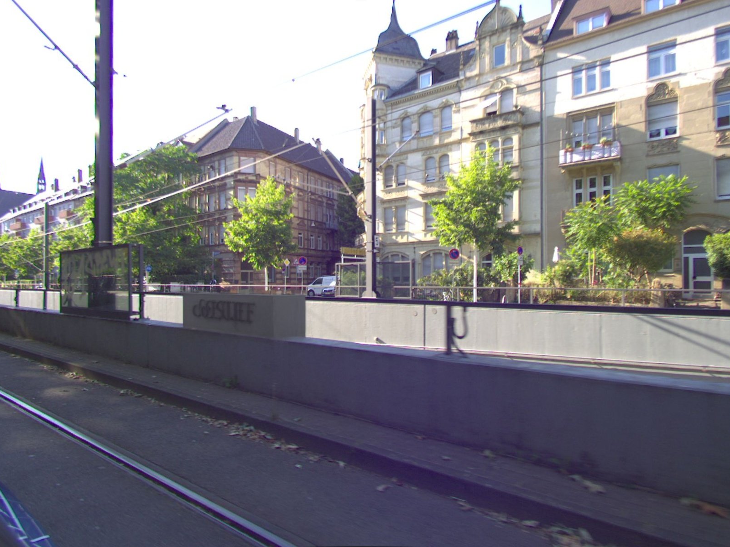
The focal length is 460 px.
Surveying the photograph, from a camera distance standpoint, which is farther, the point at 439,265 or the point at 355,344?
the point at 439,265

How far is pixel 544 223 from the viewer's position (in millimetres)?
29343

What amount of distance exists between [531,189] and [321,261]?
121ft

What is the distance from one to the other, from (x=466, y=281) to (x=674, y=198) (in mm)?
11322

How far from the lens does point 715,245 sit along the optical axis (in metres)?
21.6

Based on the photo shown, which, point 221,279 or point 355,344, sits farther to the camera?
point 221,279

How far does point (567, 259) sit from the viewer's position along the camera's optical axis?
28562 millimetres

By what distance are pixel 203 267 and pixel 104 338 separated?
140ft

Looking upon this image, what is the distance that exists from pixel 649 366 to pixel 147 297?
9.64 metres

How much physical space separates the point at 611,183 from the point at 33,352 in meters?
28.9

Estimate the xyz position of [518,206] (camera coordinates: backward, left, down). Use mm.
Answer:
(-29819, -10086, -4269)

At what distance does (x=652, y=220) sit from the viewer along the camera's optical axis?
25729 mm

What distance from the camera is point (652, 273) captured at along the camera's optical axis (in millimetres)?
20904

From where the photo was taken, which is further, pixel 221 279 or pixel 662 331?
pixel 221 279

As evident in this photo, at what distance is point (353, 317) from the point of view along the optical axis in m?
14.6

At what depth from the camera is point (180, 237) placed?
185 ft

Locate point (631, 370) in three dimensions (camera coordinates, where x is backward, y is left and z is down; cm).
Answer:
(-972, -567, 202)

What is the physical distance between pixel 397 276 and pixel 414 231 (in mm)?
21890

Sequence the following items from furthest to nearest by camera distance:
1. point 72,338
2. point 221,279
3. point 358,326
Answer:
point 221,279, point 358,326, point 72,338

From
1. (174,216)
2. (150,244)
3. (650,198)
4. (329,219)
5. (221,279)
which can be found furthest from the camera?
(329,219)

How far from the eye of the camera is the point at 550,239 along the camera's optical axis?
1148 inches

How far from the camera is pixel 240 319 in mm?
18282

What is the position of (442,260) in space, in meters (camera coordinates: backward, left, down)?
(-34.44, -5.83, -0.95)
